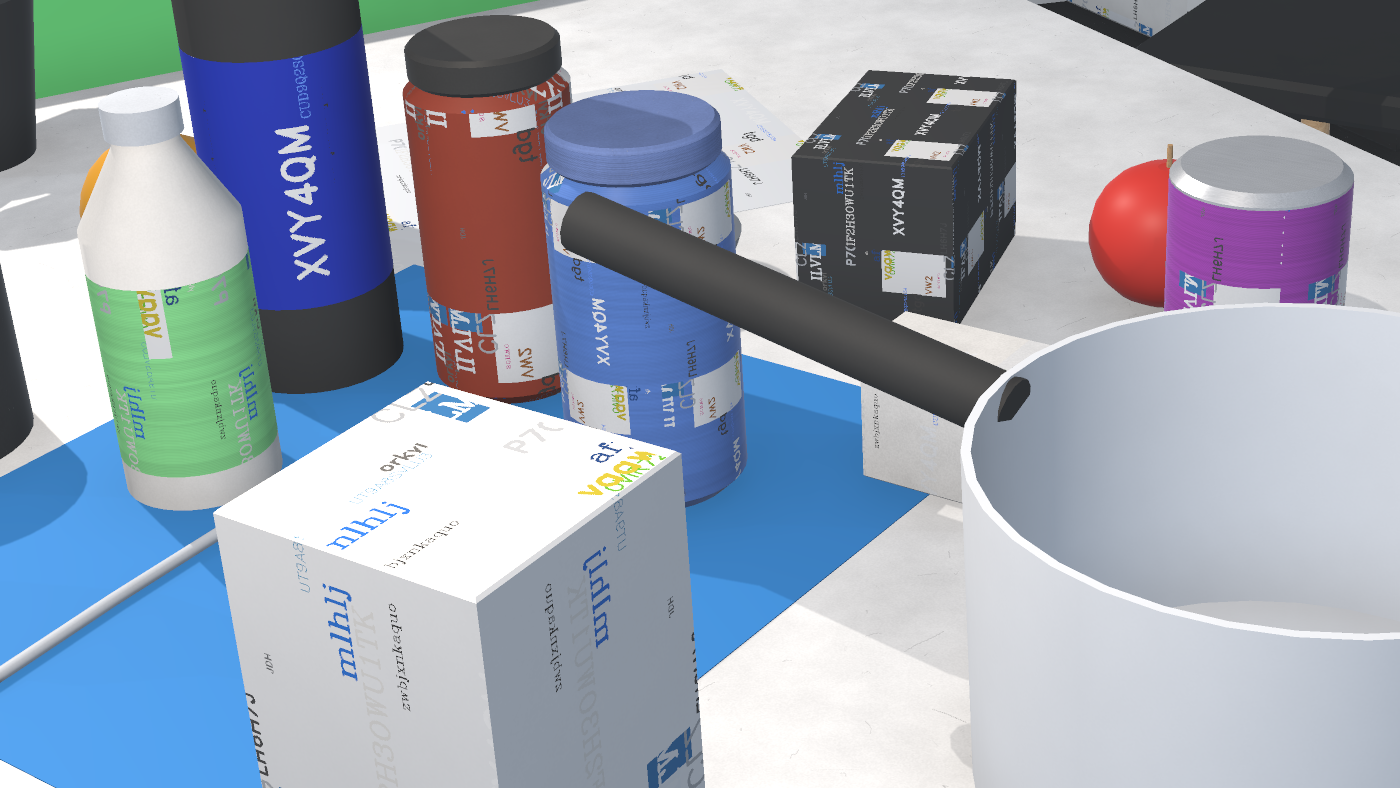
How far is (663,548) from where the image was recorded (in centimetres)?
49.2

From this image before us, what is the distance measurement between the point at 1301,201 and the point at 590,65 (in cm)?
63.0

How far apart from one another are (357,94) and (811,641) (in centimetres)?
32.0

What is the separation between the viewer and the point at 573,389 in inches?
33.97

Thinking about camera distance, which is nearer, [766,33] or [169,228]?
[169,228]

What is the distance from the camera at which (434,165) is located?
91.9 cm

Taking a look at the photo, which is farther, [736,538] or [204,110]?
[204,110]

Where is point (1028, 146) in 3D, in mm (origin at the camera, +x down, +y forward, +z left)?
(-130, 1198, -173)

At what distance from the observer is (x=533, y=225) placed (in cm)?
92.7

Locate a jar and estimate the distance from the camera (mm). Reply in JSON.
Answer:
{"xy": [486, 198], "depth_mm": 917}

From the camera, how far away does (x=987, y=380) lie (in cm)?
70.9

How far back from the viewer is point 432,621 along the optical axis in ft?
1.478

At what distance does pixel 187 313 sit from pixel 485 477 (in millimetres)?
410

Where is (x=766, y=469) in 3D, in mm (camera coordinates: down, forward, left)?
(30, 902, -26)

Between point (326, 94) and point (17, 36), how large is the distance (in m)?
0.373

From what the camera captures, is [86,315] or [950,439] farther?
[86,315]

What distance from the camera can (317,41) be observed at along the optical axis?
36.37 inches

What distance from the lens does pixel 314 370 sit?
0.981 meters
